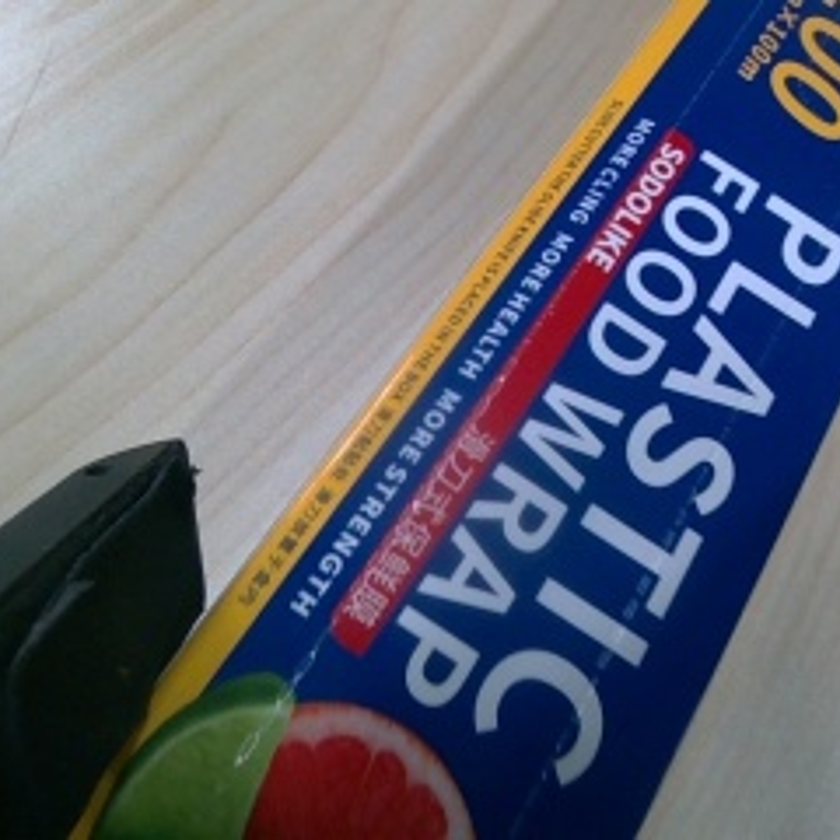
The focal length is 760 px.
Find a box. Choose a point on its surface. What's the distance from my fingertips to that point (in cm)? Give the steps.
Where the fingertips would meet: at (537, 470), depth: about 11.4 cm
Box: at (439, 677), depth: about 8.0 cm
Forward = object depth - fingertip depth = 8.0 - 11.4 = -3.4 cm
Right of the fingertips: about -1.3 cm
Down from the fingertips: about 2.0 cm
Total distance = sqrt(forward^2 + right^2 + down^2) = sqrt((-3.4)^2 + (-1.3)^2 + 2.0^2) = 4.2 cm
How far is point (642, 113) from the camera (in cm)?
10.8
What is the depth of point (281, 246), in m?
0.155
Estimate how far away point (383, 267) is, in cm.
15.7
